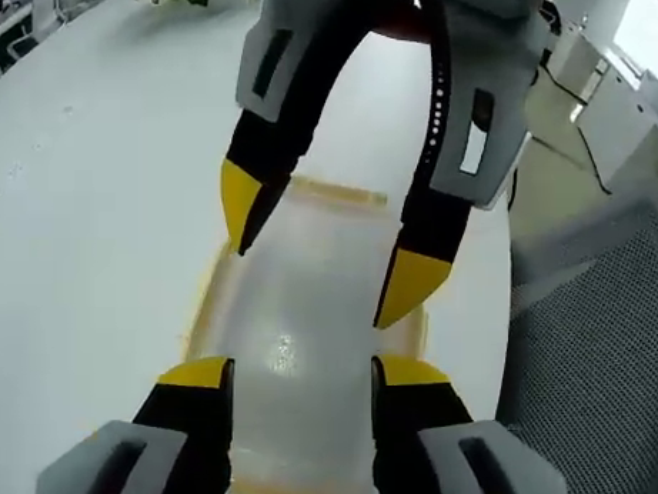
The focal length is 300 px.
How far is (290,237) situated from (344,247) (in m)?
0.045

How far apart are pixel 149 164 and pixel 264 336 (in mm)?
211

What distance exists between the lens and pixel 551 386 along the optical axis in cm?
19.3

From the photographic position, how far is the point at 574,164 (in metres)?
1.656

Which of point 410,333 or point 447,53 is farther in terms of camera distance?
point 410,333

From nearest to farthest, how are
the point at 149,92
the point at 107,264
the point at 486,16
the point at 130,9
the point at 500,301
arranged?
the point at 486,16
the point at 107,264
the point at 500,301
the point at 149,92
the point at 130,9

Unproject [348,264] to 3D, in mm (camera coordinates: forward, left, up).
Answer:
(242, -16, -14)

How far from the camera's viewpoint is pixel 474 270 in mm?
252

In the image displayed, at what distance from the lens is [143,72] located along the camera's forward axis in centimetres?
34.7

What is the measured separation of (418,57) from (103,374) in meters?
0.592

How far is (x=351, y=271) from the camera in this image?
239 mm

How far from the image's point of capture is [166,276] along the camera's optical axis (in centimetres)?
21.8

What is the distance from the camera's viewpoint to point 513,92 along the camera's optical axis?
0.068m

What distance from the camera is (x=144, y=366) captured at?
184 mm

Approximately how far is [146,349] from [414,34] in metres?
0.256

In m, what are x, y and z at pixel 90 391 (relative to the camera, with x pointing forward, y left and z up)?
(0.164, 0.186, -0.122)

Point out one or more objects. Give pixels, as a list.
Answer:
- round white table (40, 229)

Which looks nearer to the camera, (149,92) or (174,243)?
(174,243)
